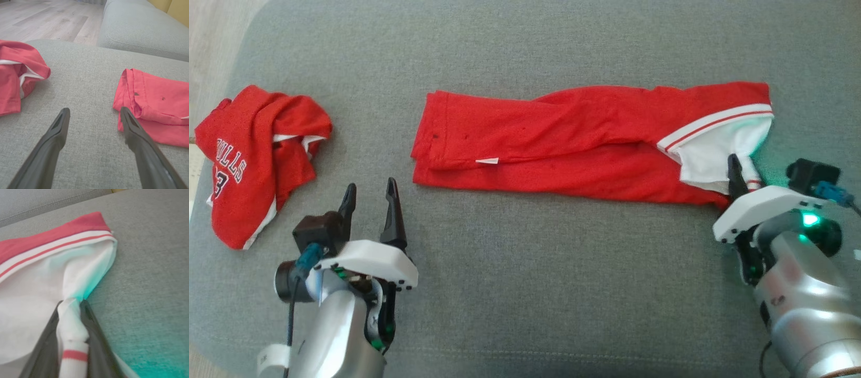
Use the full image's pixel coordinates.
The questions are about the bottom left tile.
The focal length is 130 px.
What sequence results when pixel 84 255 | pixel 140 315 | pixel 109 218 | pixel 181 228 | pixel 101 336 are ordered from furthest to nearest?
pixel 109 218 → pixel 181 228 → pixel 84 255 → pixel 140 315 → pixel 101 336

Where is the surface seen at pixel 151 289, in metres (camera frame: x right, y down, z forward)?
(0.041, 0.004, 0.103)

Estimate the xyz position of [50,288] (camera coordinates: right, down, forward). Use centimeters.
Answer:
(-3.8, 0.4, 10.7)

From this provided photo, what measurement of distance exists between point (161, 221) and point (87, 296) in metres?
0.12

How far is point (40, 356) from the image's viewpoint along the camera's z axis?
0.06m

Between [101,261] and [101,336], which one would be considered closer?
[101,336]

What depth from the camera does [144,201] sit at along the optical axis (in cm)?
19.5

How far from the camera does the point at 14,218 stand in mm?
385

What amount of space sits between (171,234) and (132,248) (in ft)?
0.13

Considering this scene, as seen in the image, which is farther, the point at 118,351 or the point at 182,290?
the point at 182,290

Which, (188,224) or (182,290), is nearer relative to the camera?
(182,290)

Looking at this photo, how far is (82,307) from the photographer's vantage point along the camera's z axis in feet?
0.28

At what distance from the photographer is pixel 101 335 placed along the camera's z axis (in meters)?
0.07

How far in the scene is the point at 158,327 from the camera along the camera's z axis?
0.282ft

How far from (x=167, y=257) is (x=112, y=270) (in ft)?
0.15

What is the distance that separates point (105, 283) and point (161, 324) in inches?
1.87

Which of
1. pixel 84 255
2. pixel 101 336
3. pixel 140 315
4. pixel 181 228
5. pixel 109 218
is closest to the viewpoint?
pixel 101 336

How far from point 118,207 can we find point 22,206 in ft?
1.15

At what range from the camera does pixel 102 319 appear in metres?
0.09

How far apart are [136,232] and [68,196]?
0.34 meters

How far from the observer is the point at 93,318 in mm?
80

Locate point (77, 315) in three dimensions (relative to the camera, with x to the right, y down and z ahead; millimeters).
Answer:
(-11, 20, 78)

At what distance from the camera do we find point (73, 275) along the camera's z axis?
10.4cm
